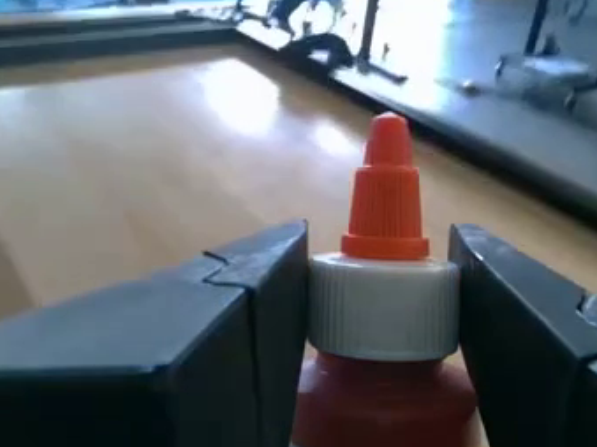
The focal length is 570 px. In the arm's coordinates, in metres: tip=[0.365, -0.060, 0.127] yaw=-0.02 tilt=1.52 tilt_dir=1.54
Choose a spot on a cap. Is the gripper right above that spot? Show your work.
Cap: at (386, 196)
Going straight down, the gripper lands at: (387, 245)
Offset right in the image ≈ -0.002 m
Offset up in the image ≈ -0.005 m, ignoring height (the point only appears above the landing spot because of the viewpoint)
Image right, in the arm's axes = (cos(yaw), sin(yaw)) = (cos(-0.02), sin(-0.02)) = (1.000, -0.020)
Image up, in the arm's axes = (-sin(yaw), cos(yaw)) = (0.020, 1.000)
Move = offset right * image right + offset up * image up = -0.002 * (1.000, -0.020) + (-0.005) * (0.020, 1.000) = (-0.002, -0.005) m
Goal = tip + move = (0.365, -0.060) + (-0.002, -0.005) = (0.363, -0.065) m
Length of the move = sqrt((-0.002)^2 + (-0.005)^2) = 0.005 m
Lined up (within 0.02 m)? 0.005 < 0.02, so yes
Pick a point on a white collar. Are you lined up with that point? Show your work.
White collar: at (377, 305)
Going straight down, the gripper lands at: (387, 245)
Offset right in the image ≈ -0.004 m
Offset up in the image ≈ -0.022 m
Image right, in the arm's axes = (cos(yaw), sin(yaw)) = (cos(-0.02), sin(-0.02)) = (1.000, -0.020)
Image up, in the arm's axes = (-sin(yaw), cos(yaw)) = (0.020, 1.000)
Move = offset right * image right + offset up * image up = -0.004 * (1.000, -0.020) + (-0.022) * (0.020, 1.000) = (-0.004, -0.022) m
Goal = tip + move = (0.365, -0.060) + (-0.004, -0.022) = (0.361, -0.082) m
Length of the move = sqrt((-0.004)^2 + (-0.022)^2) = 0.022 m
Lined up (within 0.02 m)? 0.022 >= 0.02, so no
